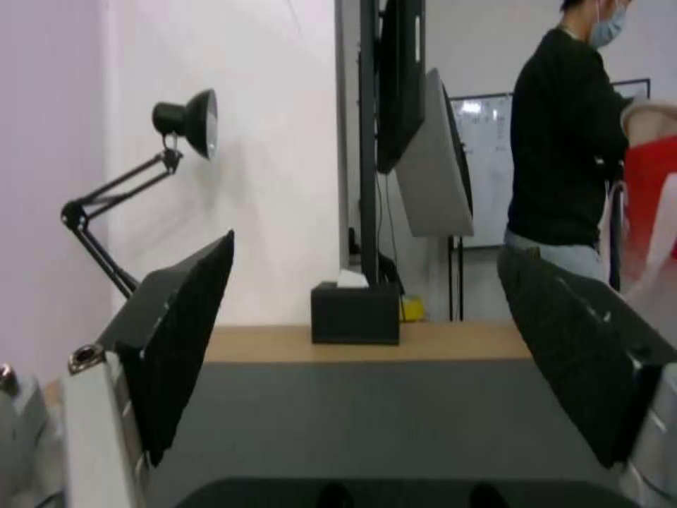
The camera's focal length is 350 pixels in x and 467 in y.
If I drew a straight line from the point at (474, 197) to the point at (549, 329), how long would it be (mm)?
2859 mm.
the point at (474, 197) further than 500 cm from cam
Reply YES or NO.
NO.
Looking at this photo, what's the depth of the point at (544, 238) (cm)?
128.2 cm.
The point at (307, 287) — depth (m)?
0.960 m.
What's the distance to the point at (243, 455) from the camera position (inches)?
16.2 in.
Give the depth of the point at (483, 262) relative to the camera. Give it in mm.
2902 mm.
